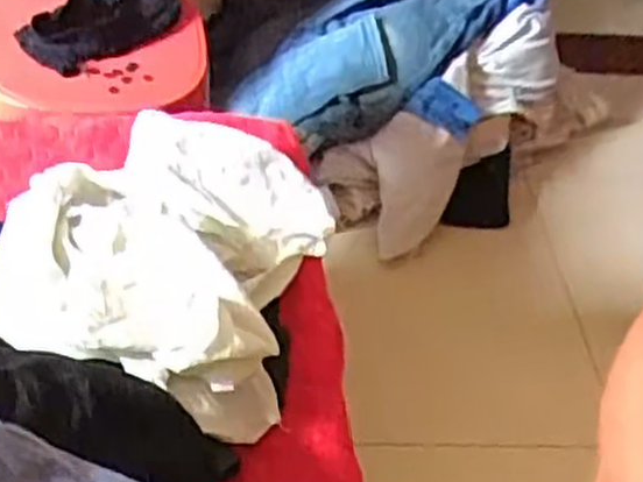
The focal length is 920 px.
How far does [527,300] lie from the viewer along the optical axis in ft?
5.60

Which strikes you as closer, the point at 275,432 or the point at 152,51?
the point at 275,432

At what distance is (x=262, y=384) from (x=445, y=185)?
931 mm

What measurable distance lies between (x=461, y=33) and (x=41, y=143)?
96.6 cm

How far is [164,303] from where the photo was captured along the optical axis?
0.75 metres

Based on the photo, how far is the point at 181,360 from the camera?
2.383ft

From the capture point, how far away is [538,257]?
1.76 meters

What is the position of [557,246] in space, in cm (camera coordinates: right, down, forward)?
(43.1, 1.6, 180.7)

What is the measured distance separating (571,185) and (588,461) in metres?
0.59

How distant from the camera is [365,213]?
1717mm

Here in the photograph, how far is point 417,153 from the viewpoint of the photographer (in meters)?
1.63

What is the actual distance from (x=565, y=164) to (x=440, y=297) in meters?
0.42

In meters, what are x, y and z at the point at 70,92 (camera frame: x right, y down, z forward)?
(-0.290, -0.172, 1.060)

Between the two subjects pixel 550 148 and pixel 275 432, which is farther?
pixel 550 148

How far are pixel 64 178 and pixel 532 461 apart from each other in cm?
92.5

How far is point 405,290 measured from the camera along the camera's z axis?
5.302 feet

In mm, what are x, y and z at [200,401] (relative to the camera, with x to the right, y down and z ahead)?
(-99, 131, 744)

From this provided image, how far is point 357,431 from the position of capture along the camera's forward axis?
1.42 meters

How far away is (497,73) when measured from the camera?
1.78 meters

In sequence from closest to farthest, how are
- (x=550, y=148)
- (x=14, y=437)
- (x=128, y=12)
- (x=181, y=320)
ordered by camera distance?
(x=14, y=437) → (x=181, y=320) → (x=128, y=12) → (x=550, y=148)

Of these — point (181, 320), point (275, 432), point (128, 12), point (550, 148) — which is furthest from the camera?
point (550, 148)

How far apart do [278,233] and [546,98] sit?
1024mm
